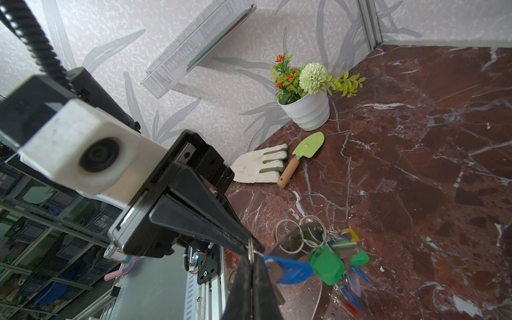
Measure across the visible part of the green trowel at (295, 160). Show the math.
Physical span ≈ 18.1 cm
Edge pixels: (278, 180), (321, 132)
Apparent span = √((321 − 278)² + (180 − 132)²) = 64 px
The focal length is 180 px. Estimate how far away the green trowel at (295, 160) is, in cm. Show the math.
Distance = focal length × physical span ÷ apparent span = 180 × 18.1 ÷ 64 = 50.9 cm
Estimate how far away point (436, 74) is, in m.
0.394
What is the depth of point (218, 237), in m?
0.121
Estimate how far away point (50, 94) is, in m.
0.077
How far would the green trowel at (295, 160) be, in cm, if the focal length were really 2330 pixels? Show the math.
Distance = focal length × physical span ÷ apparent span = 2330 × 18.1 ÷ 64 = 659.0 cm
